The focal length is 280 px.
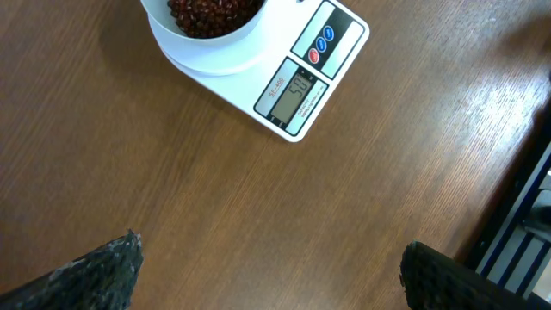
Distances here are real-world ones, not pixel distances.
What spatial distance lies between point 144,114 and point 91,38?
4.36 inches

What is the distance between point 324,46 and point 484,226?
26.8 centimetres

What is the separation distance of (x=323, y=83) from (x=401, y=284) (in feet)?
0.788

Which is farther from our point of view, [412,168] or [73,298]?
[412,168]

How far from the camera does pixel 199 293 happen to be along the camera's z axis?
1.046 ft

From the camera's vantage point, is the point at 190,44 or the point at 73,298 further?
the point at 190,44

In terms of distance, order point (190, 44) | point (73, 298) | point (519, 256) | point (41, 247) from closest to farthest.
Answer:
1. point (73, 298)
2. point (190, 44)
3. point (519, 256)
4. point (41, 247)

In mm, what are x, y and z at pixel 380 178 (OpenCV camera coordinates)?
(118, 26, 313)

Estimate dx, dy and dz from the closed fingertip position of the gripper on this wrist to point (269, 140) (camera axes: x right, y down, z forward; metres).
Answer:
(-0.007, -0.050, 0.222)

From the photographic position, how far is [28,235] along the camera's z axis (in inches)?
12.84

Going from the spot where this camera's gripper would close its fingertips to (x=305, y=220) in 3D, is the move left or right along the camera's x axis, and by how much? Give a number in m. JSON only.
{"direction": "right", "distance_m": 0.034}

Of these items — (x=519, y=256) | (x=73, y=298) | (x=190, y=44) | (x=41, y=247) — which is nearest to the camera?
(x=73, y=298)

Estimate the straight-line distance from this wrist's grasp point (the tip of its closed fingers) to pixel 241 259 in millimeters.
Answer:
241

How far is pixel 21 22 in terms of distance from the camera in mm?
329

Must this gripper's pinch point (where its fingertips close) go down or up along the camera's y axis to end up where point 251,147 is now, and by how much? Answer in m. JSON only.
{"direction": "up", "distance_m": 0.043}

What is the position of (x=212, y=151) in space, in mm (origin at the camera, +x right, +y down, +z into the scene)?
(-73, -4, 320)

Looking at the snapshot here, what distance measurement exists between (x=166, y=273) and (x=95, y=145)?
170 millimetres

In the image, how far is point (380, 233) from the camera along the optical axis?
31.3cm

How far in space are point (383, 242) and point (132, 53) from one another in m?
0.361

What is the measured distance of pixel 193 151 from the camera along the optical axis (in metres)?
0.320

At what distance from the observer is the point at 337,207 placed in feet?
1.033

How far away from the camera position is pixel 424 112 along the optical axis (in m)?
0.312

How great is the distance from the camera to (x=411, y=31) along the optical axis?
31.3 centimetres

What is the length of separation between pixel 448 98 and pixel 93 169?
1.361ft

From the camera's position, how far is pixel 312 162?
0.316 m

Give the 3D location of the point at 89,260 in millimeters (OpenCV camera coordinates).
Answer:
(-50, 28, 74)

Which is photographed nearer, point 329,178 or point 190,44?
point 190,44
